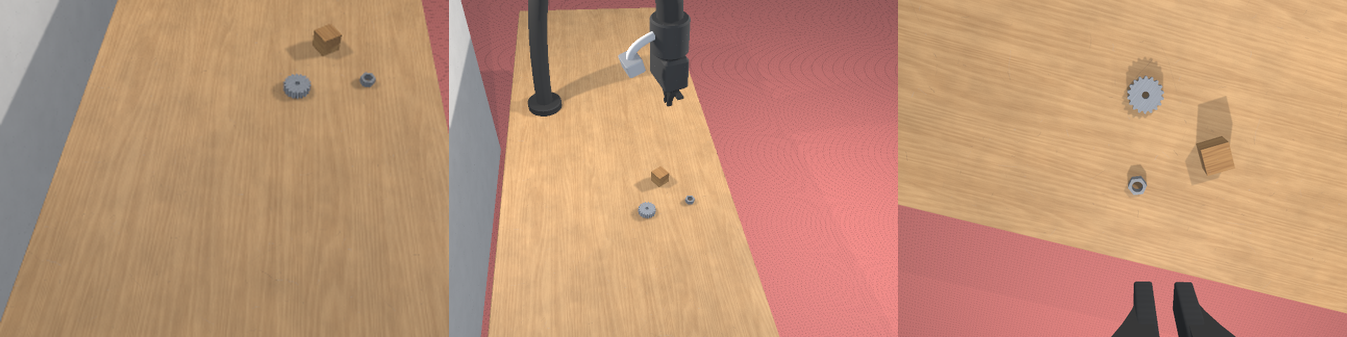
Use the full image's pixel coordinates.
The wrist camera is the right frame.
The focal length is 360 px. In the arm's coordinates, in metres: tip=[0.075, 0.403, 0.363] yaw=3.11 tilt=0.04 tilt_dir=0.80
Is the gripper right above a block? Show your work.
Block: at (1215, 156)
Spot straight below the gripper: (1140, 123)
Error right in the image ≈ 0.080 m
Error up in the image ≈ -0.027 m
Image right, in the arm's axes = (cos(yaw), sin(yaw)) = (cos(3.11), sin(3.11)) = (-1.000, 0.032)
Image up, in the arm's axes = (-sin(yaw), cos(yaw)) = (-0.032, -1.000)
Move = error right × image right + error up × image up = 0.080 × (-1.000, 0.032) + (-0.027) × (-0.032, -1.000) = (-0.079, 0.030) m
Goal = tip + move = (0.075, 0.403) + (-0.079, 0.030) = (-0.004, 0.433) m
Length of the move = √((-0.079)² + 0.030²) = 0.085 m
Lined up (within 0.02 m)? 0.085 ≥ 0.02, so no
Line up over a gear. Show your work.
Gear: at (1147, 101)
Spot straight below the gripper: (1140, 123)
Error right in the image ≈ 0.007 m
Error up in the image ≈ 0.026 m
Image right, in the arm's axes = (cos(yaw), sin(yaw)) = (cos(3.11), sin(3.11)) = (-1.000, 0.032)
Image up, in the arm's axes = (-sin(yaw), cos(yaw)) = (-0.032, -1.000)
Move = error right × image right + error up × image up = 0.007 × (-1.000, 0.032) + 0.026 × (-0.032, -1.000) = (-0.008, -0.026) m
Goal = tip + move = (0.075, 0.403) + (-0.008, -0.026) = (0.067, 0.377) m
Length of the move = √((-0.008)² + (-0.026)²) = 0.027 m
Lined up before the move (within 0.02 m)? 0.027 ≥ 0.02, so no
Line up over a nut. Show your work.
Nut: at (1137, 190)
Spot straight below the gripper: (1140, 123)
Error right in the image ≈ -0.002 m
Error up in the image ≈ -0.078 m
Image right, in the arm's axes = (cos(yaw), sin(yaw)) = (cos(3.11), sin(3.11)) = (-1.000, 0.032)
Image up, in the arm's axes = (-sin(yaw), cos(yaw)) = (-0.032, -1.000)
Move = error right × image right + error up × image up = -0.002 × (-1.000, 0.032) + (-0.078) × (-0.032, -1.000) = (0.004, 0.078) m
Goal = tip + move = (0.075, 0.403) + (0.004, 0.078) = (0.079, 0.481) m
Length of the move = √(0.004² + 0.078²) = 0.078 m
Lined up before the move (within 0.02 m)? 0.078 ≥ 0.02, so no
